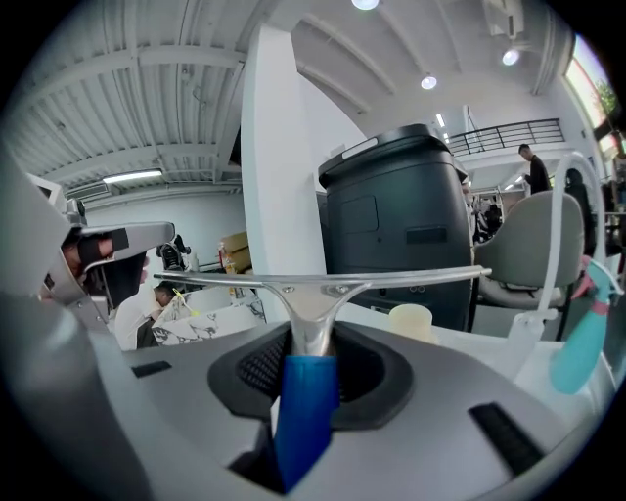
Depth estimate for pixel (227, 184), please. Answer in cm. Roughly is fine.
316cm
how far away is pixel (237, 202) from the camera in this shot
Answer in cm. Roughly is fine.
368cm
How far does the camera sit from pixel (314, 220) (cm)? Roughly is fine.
56cm
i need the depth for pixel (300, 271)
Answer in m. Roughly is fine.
0.52m
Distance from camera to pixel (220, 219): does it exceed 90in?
yes
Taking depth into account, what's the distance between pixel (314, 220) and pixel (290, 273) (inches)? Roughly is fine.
9in
